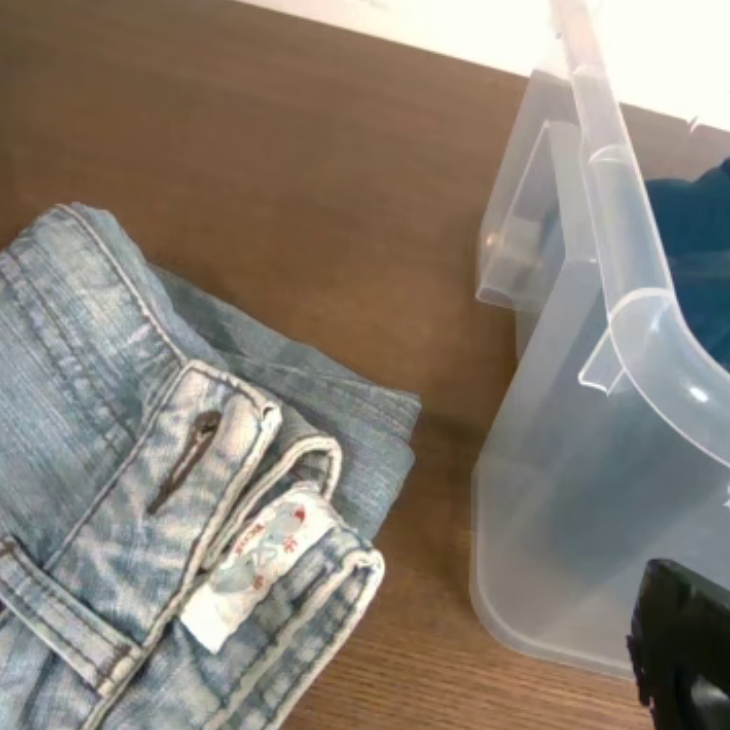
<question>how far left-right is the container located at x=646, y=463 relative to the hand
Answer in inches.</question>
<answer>About 2.9 in right, I think.</answer>
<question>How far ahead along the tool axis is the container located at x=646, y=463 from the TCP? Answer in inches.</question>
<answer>2.0 in.</answer>
